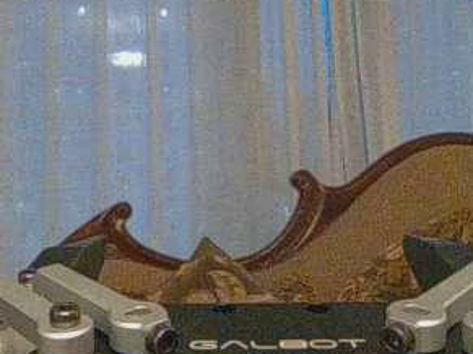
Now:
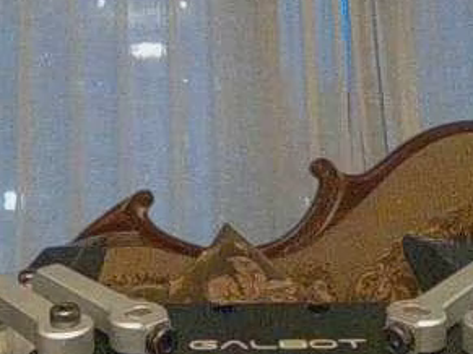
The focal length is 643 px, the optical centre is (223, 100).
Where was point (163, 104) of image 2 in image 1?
[142, 114]
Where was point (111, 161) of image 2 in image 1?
[89, 172]
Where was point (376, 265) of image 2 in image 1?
[356, 278]
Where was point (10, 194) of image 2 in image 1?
out of view
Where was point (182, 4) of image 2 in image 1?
[163, 13]
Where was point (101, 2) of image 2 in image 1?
[81, 10]
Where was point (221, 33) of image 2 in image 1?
[202, 43]
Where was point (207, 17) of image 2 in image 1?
[187, 26]
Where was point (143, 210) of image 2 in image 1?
[121, 222]
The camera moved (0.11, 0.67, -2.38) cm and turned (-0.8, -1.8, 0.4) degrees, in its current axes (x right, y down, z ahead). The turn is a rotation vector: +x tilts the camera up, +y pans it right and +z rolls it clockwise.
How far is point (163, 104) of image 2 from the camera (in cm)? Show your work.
Same point in image 1: (142, 114)
Lens distortion: small
Without the rotation = (142, 114) rotated by (0.8, 1.8, -0.4) degrees = (163, 105)
Disparity in y = 105 − 104 = 1 px, too small to triangulate
Estimated depth ≈ 264.6 cm
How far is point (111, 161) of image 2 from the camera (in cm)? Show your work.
Same point in image 1: (89, 172)
Lens distortion: small
Without the rotation = (89, 172) rotated by (0.8, 1.8, -0.4) degrees = (111, 163)
Disparity in y = 163 − 161 = 2 px, too small to triangulate
Estimated depth ≈ 259.4 cm
